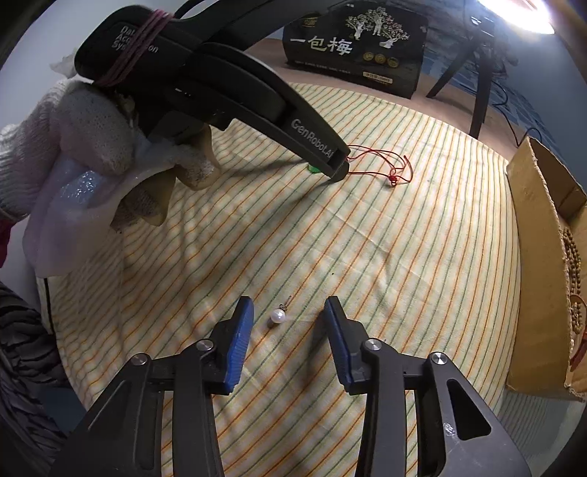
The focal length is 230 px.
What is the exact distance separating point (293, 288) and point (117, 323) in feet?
0.472

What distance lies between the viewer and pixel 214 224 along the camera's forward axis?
166 millimetres

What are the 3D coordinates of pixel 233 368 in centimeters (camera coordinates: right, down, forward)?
(-2.0, 4.5, 7.2)

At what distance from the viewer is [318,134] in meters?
0.083

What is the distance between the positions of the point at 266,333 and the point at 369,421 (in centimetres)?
8.8

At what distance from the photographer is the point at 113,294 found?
0.476ft

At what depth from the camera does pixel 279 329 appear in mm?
126

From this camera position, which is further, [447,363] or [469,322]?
[469,322]

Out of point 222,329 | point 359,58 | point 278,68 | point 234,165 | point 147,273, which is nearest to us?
point 222,329

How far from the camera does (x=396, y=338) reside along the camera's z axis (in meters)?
0.116

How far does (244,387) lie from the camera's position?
0.111 m

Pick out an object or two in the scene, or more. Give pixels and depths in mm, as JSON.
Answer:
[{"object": "pearl earring", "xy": [278, 316], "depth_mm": 126}]

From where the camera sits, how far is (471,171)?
0.567 feet

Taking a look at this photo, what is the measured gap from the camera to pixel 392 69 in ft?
0.763

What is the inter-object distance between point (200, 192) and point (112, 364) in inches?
6.53

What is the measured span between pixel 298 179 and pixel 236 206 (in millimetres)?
55

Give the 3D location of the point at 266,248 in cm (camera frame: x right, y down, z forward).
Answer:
(-1.5, 0.3, 15.2)

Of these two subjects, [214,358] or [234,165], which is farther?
[234,165]
